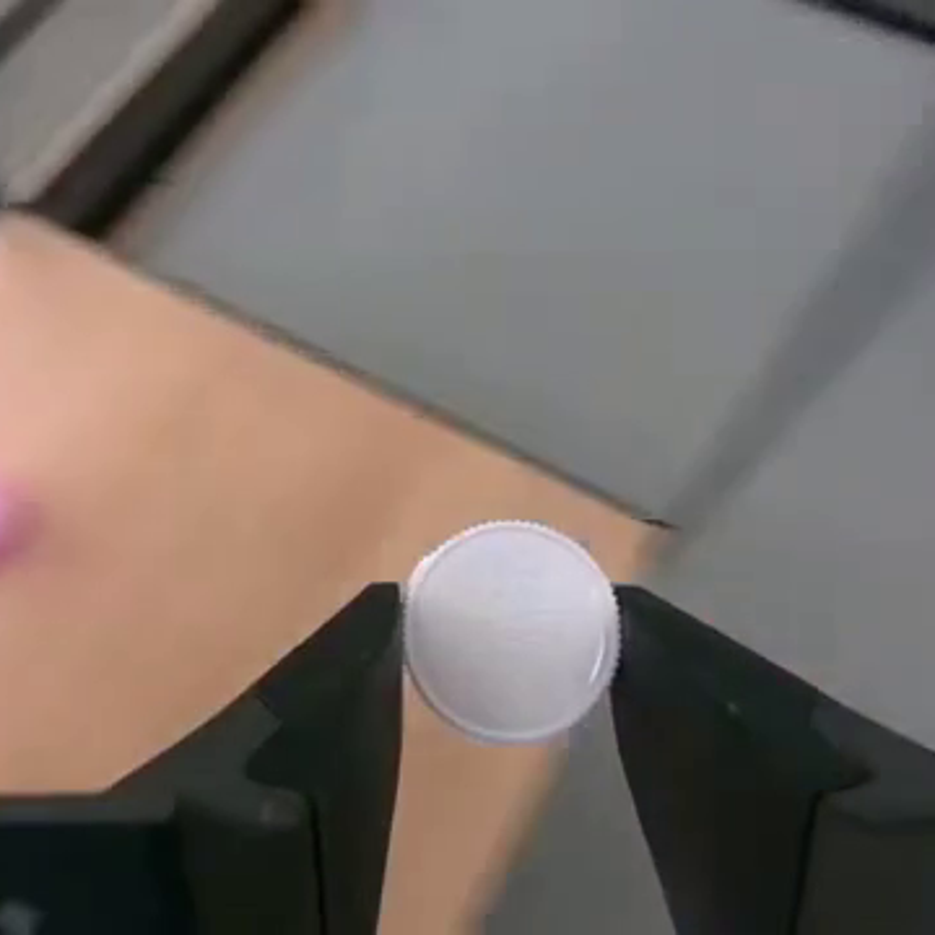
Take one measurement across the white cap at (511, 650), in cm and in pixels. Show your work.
Actual size ≈ 2.8 cm
Opposite edges: (511, 523), (511, 741)
Size in pixels = 741 − 523 = 218 px
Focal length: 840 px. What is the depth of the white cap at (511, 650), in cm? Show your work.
Depth = focal length × actual size / size in pixels = 840 × 2.8 / 218 = 10.8 cm
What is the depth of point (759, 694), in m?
0.074
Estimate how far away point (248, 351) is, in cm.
21.9
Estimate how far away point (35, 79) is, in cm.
133.6
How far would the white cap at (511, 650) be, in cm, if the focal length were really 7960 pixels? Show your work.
Depth = focal length × actual size / size in pixels = 7960 × 2.8 / 218 = 102.2 cm
